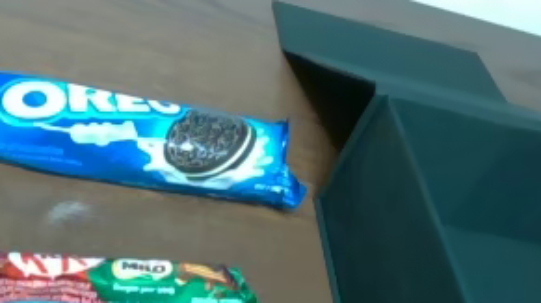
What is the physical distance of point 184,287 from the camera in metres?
0.246

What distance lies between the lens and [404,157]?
11.21 inches

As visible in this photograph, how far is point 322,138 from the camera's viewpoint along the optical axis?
41.1 cm

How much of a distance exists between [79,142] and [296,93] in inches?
7.65

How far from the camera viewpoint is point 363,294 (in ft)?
0.951

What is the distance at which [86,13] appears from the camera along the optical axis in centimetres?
42.7

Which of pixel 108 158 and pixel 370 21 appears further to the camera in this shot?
pixel 370 21

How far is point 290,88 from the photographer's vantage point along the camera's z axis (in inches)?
17.51

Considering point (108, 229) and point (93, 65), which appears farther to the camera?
point (93, 65)

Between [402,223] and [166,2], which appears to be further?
[166,2]

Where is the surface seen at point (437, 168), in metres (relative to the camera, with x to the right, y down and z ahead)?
(0.087, 0.010, 0.339)

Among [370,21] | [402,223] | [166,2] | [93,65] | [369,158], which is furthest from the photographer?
[370,21]

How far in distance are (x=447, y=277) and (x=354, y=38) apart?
1.103 feet

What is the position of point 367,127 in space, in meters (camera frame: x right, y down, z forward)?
(0.048, -0.012, 0.324)

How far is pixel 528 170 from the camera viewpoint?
34.9 cm

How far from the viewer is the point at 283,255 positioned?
318 millimetres

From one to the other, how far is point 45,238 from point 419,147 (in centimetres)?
19.3

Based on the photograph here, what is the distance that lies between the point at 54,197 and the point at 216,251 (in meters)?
0.086

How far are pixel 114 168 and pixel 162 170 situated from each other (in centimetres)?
2.4

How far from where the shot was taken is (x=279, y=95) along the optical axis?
1.422 feet

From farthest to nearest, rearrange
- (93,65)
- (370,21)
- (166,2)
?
(370,21) → (166,2) → (93,65)

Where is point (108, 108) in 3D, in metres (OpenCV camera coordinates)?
(-0.080, -0.021, 0.293)

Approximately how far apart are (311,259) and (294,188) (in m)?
0.038
